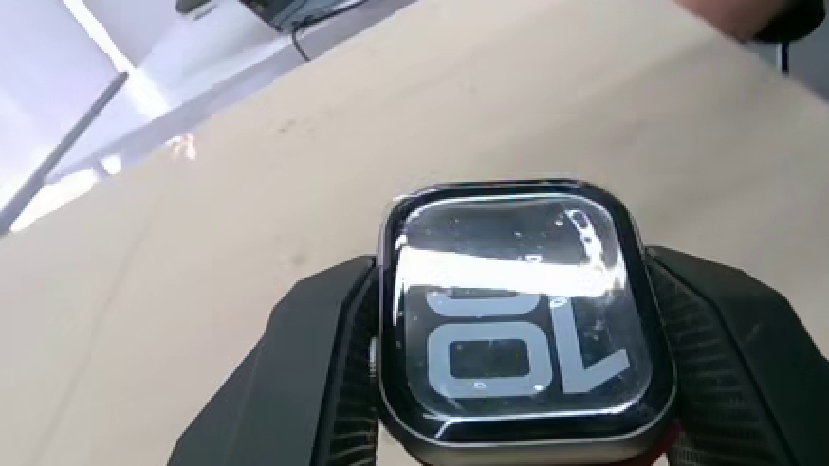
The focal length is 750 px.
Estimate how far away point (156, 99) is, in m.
1.026
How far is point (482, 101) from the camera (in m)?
0.420
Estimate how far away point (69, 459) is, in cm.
32.7
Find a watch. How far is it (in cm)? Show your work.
Location: (524, 366)
Edge pixels: (382, 419), (670, 419)
Apparent size = 670 − 382 = 288 px
Actual size ≈ 3.1 cm
Distance = focal length × actual size ÷ apparent size = 750 × 3.1 ÷ 288 = 8.1 cm
